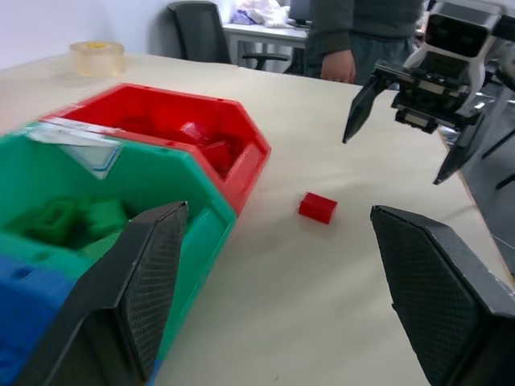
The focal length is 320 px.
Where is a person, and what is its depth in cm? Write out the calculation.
Location: (366, 33)
Edges: (306, 42), (411, 42)
Span in the image = 411 − 306 = 105 px
Real span ≈ 30.8 cm
Distance = focal length × real span / span in the image = 320 × 30.8 / 105 = 93.9 cm
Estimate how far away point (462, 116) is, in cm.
25.9
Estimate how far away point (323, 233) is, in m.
0.287
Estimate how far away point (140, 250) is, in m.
0.067
